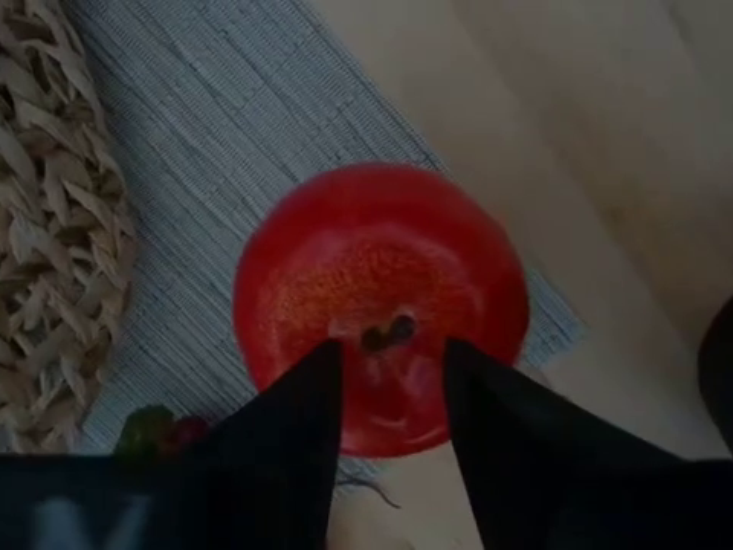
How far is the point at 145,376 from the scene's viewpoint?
0.213m

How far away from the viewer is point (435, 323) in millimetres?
108

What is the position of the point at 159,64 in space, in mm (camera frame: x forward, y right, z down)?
(177, -75, -76)

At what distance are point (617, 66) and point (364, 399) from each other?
0.458 feet

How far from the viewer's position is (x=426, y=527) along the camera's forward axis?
220mm

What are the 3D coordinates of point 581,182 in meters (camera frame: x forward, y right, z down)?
(0.176, 0.076, -0.033)

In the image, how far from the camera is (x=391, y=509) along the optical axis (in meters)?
0.219

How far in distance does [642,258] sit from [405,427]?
0.122m

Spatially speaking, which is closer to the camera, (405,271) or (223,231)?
(405,271)

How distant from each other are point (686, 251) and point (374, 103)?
12.4 cm

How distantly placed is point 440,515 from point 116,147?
20.4cm

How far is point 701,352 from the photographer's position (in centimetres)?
18.8

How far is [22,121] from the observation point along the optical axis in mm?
130

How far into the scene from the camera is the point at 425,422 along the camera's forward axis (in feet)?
0.368

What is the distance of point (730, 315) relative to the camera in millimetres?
179

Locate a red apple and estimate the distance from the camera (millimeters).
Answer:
(382, 298), 106 millimeters

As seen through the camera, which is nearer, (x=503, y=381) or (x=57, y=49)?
(x=503, y=381)
